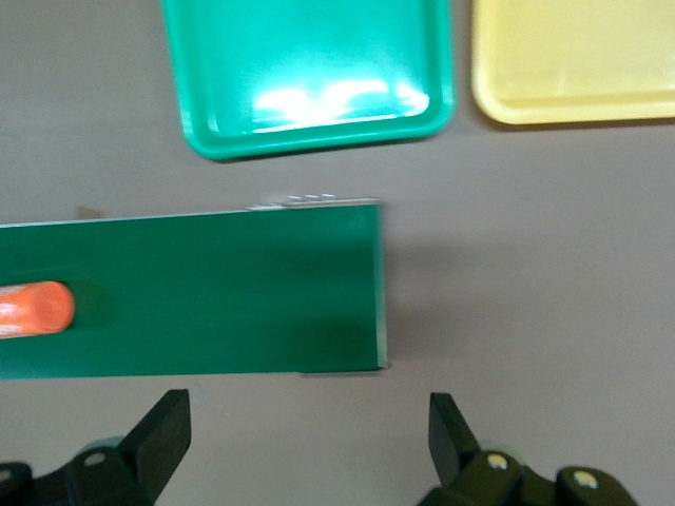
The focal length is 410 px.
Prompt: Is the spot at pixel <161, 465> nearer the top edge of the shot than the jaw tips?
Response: no

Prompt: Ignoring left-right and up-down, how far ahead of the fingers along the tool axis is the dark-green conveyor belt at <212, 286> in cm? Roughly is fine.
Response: 20

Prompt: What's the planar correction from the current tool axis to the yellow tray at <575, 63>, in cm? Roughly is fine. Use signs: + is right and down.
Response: (23, -21)

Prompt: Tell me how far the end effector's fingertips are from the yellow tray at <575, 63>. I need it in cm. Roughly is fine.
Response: 39

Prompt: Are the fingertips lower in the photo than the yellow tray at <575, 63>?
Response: yes

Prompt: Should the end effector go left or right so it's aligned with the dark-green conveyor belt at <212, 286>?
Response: left

